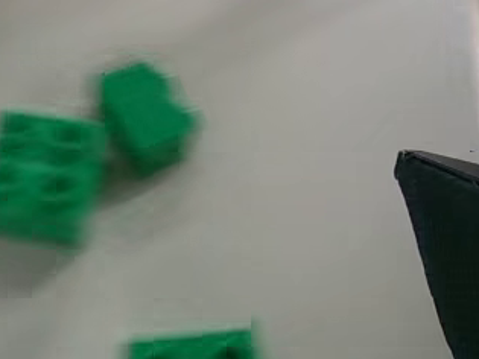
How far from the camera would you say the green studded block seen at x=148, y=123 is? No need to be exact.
Roughly 18 centimetres

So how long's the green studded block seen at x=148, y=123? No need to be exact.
Roughly 4 centimetres

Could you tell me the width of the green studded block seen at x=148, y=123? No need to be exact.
Roughly 2 centimetres

